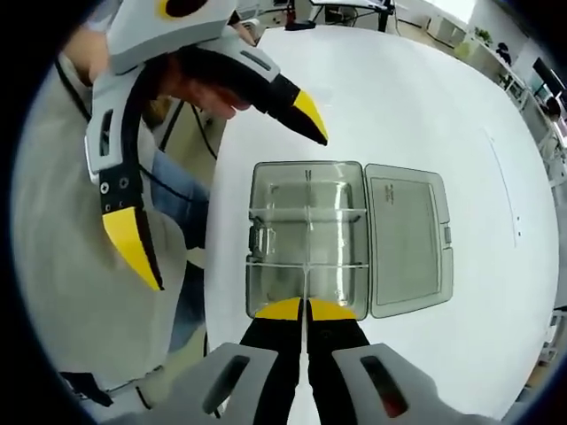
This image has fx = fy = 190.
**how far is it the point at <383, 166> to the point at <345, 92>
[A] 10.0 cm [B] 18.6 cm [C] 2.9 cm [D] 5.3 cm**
[B]

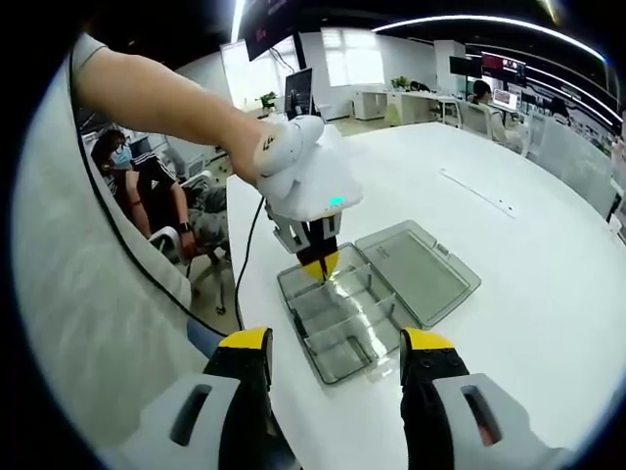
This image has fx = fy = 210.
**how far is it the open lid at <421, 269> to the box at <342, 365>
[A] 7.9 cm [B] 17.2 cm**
[B]

